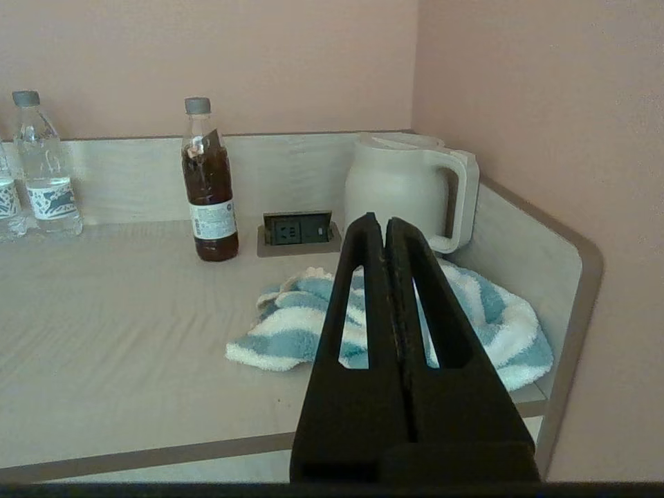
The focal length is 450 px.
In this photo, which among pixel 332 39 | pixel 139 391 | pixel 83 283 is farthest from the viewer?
pixel 332 39

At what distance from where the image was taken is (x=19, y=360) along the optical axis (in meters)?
0.48

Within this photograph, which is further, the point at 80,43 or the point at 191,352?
the point at 80,43

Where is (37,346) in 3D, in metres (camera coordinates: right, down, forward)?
(-0.325, 0.107, 0.498)

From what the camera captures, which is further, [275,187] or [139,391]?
[275,187]

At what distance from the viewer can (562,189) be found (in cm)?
40.1

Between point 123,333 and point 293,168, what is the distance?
0.43 meters

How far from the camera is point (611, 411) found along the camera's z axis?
1.178 ft

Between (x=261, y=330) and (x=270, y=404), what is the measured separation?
0.313 ft

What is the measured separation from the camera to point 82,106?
0.76m

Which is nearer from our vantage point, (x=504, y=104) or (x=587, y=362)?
(x=587, y=362)

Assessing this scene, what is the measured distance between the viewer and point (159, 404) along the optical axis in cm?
41.7

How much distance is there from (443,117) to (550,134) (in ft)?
0.90

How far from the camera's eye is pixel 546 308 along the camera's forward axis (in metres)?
0.41

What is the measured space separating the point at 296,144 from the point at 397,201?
12.77 inches

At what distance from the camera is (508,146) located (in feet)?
1.60

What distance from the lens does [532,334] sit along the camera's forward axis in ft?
1.24

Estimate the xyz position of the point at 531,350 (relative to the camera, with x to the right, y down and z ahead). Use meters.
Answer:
(0.173, 0.088, 0.375)

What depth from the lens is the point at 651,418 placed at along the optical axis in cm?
31.9

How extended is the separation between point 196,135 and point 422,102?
38.4 cm

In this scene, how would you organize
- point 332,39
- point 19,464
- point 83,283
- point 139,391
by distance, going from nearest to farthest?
point 19,464 < point 139,391 < point 83,283 < point 332,39

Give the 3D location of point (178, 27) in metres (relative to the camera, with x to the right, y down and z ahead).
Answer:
(-0.248, -0.357, 0.719)

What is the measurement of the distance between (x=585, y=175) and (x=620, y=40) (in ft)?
0.35
